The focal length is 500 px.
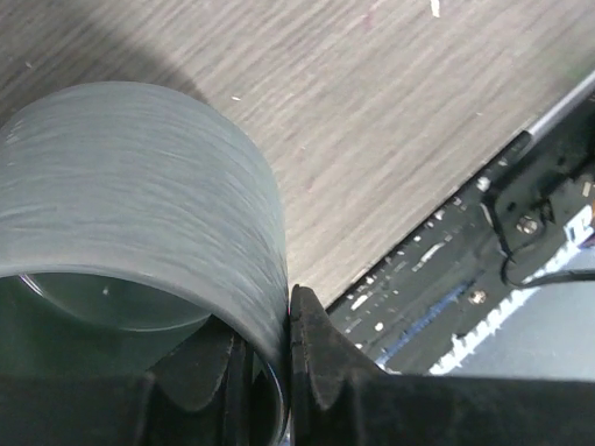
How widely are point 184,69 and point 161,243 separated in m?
0.106

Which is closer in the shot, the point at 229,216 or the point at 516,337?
the point at 229,216

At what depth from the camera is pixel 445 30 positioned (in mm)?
232

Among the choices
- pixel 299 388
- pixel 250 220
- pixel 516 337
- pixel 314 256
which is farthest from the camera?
pixel 516 337

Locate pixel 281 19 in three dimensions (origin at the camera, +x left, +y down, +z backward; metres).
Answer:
(0.006, -0.077, -0.192)

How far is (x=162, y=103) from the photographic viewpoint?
0.447 ft

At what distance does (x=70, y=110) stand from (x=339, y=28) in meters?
0.119

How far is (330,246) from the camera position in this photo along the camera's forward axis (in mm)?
254

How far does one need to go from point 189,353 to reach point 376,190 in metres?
0.177

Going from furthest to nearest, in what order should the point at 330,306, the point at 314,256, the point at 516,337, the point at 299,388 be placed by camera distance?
the point at 516,337 → the point at 330,306 → the point at 314,256 → the point at 299,388

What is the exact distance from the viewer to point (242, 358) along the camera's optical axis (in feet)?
0.320

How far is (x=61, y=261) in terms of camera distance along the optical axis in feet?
0.280

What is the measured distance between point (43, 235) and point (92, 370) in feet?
0.286

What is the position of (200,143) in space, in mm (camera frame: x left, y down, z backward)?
(25, -20, -130)

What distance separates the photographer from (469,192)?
0.287 m

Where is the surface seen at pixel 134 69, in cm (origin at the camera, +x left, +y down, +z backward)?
(5.7, -5.3, -17.4)

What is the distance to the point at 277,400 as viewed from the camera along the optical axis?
11.1 centimetres

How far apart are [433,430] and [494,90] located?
0.261 m

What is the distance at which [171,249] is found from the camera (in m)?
0.096

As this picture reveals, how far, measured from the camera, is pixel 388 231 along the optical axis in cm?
27.0

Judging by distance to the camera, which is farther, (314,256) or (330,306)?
(330,306)

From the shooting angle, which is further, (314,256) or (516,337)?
(516,337)
